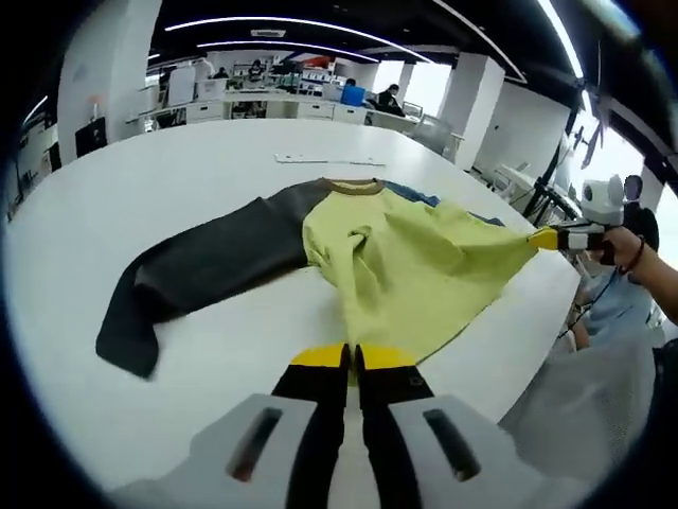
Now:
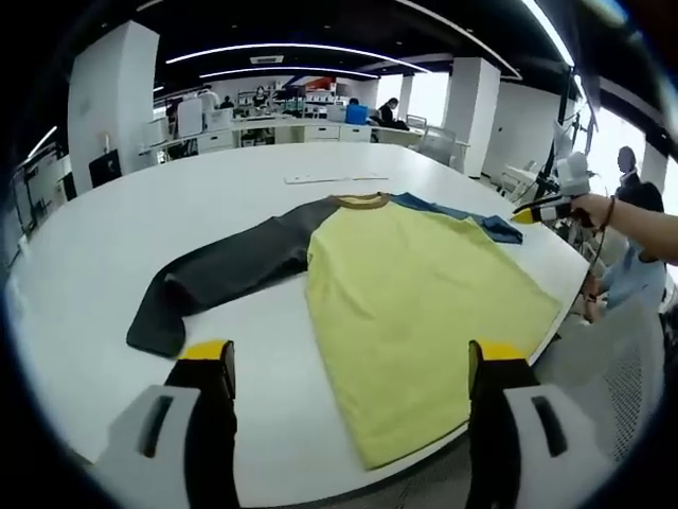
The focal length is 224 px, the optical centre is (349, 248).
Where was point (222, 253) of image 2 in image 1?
[202, 241]
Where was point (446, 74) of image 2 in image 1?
[449, 67]
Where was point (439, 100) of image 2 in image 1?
[438, 90]
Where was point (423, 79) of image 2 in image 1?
[424, 68]
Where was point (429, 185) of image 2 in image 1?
[422, 174]
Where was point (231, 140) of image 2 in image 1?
[221, 111]
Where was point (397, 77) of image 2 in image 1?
[398, 64]
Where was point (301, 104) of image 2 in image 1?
[296, 80]
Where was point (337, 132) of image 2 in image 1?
[331, 111]
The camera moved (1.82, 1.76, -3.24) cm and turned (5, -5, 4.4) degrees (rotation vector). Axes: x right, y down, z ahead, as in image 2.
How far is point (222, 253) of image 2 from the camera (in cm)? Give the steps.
In image 1: (202, 241)
Lens distortion: too large to triangulate
Depth by eye ~ 28.0 cm
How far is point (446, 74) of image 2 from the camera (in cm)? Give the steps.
In image 1: (449, 67)
Lens distortion: too large to triangulate
Depth by eye ~ 398.7 cm
